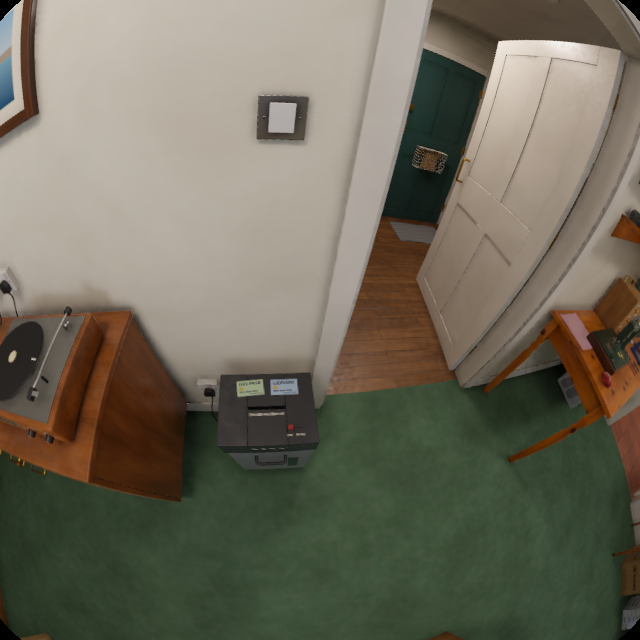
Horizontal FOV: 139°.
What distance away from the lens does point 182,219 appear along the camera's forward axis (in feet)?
1.58

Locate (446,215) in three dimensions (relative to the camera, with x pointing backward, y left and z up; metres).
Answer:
(-1.626, -0.897, 0.741)

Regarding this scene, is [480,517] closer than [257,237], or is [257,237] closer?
[257,237]

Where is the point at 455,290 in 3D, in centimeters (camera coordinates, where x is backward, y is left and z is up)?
(-155.3, -88.0, 19.1)

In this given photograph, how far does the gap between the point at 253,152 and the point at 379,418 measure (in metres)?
1.31

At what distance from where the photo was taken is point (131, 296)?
609 millimetres

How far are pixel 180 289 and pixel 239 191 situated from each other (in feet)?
1.04

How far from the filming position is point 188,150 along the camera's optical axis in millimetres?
373

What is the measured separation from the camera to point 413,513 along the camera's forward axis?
0.98 metres

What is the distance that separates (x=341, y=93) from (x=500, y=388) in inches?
74.99

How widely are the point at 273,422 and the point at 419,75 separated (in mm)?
2961

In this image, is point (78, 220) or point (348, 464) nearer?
point (78, 220)

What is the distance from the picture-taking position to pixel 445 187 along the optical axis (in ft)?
8.55

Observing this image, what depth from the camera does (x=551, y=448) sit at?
1196 mm

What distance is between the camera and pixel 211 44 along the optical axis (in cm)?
22.9

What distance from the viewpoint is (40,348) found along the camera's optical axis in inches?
15.09

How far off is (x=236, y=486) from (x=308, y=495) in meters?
0.33

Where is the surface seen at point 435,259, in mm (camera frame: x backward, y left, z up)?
(-1818, -867, 454)

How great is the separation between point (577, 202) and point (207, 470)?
2003mm

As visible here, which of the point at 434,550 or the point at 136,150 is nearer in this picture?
the point at 136,150

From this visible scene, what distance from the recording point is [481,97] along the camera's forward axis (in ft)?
5.56

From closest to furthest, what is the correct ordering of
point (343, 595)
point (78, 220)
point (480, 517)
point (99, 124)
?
point (99, 124)
point (78, 220)
point (343, 595)
point (480, 517)

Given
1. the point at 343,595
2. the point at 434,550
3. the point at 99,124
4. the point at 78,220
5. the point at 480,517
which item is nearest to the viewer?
the point at 99,124
